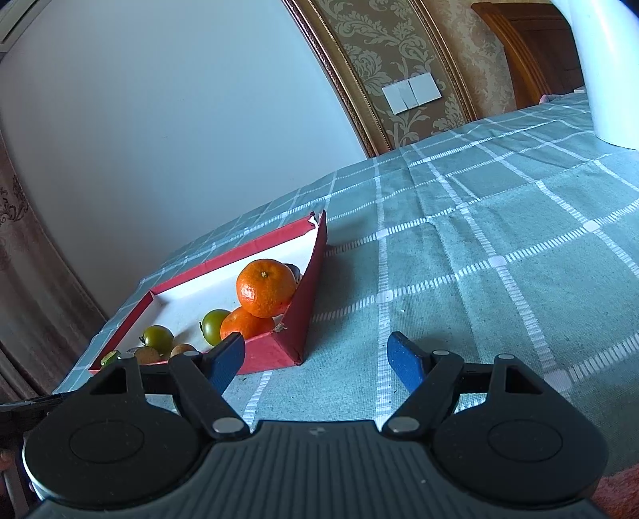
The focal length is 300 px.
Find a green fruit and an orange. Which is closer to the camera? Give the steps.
Green fruit: at (211, 321), depth: about 24.9 cm
Orange: at (264, 285), depth: about 20.5 cm
Comparison: 20.5 < 24.9
Closer: orange
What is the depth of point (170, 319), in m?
0.372
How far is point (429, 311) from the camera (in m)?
0.182
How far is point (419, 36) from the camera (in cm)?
66.3
